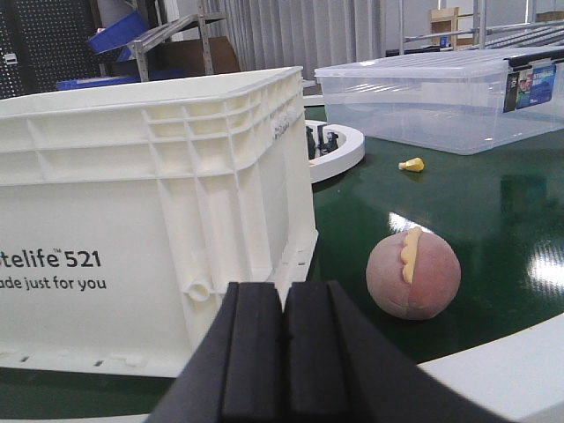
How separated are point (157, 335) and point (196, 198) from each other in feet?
0.430

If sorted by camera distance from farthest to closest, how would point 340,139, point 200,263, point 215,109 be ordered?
1. point 340,139
2. point 200,263
3. point 215,109

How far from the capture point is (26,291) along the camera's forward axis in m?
0.372

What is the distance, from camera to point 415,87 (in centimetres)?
93.9

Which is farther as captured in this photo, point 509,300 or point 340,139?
point 340,139

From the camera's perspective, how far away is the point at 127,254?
34.0 centimetres

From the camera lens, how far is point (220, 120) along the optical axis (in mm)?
285

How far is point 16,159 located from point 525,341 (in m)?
0.394

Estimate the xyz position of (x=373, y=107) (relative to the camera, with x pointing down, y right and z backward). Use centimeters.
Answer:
(-22.6, 23.3, -110.1)

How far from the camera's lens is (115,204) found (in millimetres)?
325

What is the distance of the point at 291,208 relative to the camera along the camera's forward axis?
506 mm

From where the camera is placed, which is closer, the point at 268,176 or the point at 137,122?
the point at 137,122

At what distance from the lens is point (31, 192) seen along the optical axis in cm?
33.4

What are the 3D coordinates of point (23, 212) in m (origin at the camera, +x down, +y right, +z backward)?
(0.012, -0.201, -0.343)

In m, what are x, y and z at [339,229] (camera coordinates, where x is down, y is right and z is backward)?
(0.045, 0.082, -0.606)

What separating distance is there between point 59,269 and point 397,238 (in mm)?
295

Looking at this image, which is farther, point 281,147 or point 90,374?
point 281,147

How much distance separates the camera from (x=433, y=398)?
69mm

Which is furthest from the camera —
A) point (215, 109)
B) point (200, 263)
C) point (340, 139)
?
point (340, 139)

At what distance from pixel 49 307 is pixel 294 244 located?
26.2cm

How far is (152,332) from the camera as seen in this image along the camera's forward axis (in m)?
0.361

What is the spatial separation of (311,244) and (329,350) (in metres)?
0.462

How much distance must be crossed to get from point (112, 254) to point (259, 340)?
0.935 ft
